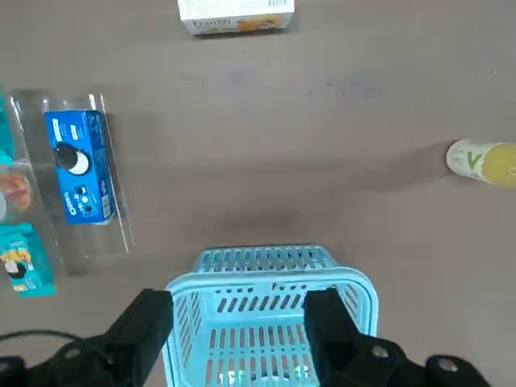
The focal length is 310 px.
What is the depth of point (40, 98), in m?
0.527
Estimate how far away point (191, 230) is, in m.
0.601
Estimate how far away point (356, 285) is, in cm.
45.2
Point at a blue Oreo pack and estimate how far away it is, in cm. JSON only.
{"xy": [76, 131], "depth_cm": 46.2}
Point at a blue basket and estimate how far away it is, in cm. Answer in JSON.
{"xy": [237, 334], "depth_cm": 61.8}
